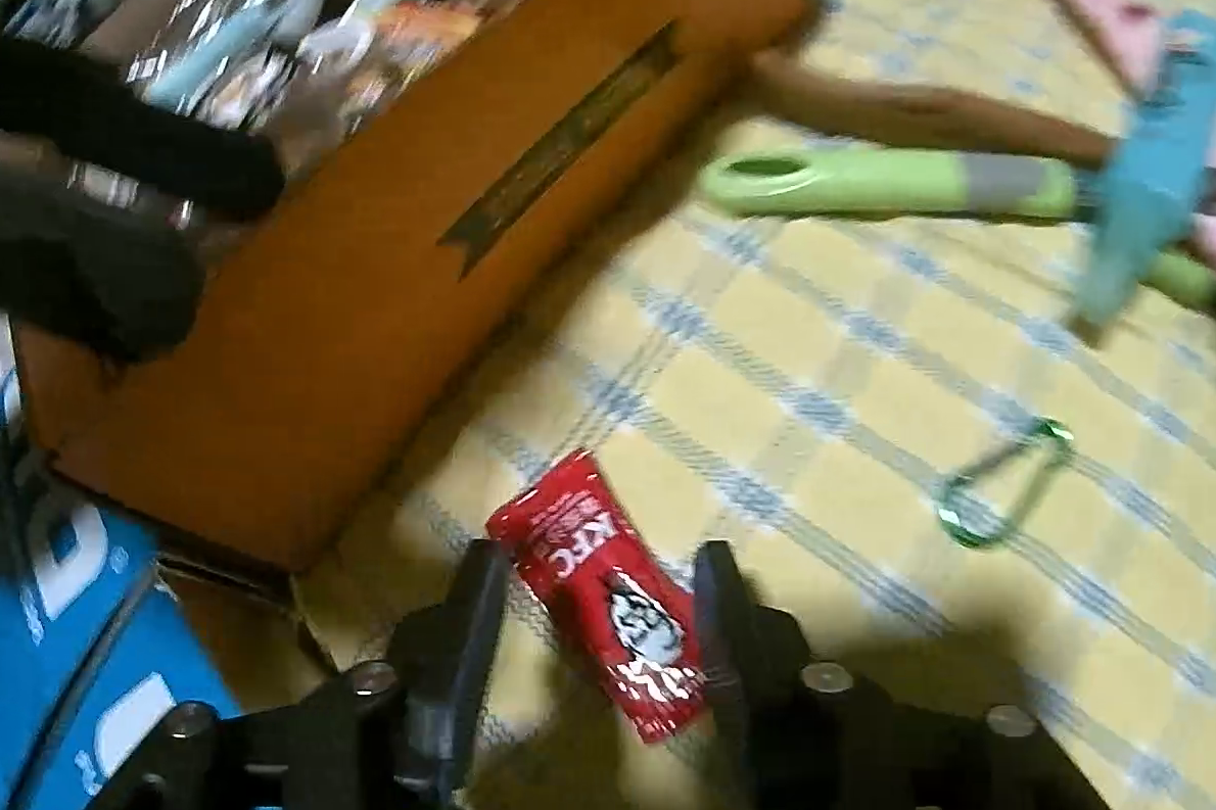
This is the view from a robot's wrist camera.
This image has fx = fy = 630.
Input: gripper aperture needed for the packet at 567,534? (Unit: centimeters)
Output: 2.9 centimetres
